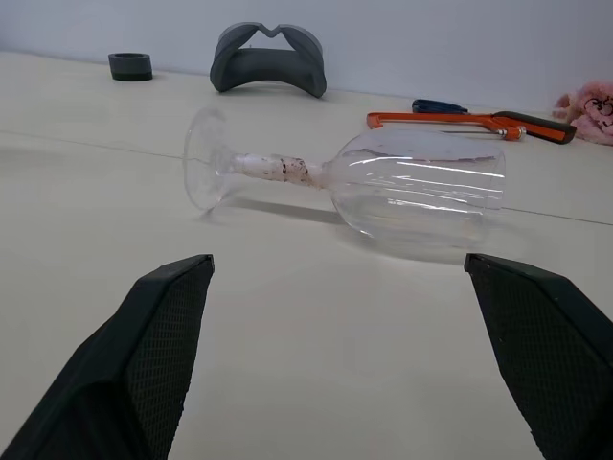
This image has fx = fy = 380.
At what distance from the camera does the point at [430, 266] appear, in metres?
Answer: 0.216 metres.
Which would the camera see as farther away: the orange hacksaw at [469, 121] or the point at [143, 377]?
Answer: The orange hacksaw at [469, 121].
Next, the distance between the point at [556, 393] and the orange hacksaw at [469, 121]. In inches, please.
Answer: 19.3 inches.
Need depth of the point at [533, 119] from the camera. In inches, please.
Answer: 18.9 inches.
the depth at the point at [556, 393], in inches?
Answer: 2.6 inches.
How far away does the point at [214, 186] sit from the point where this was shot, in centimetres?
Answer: 26.4 centimetres.
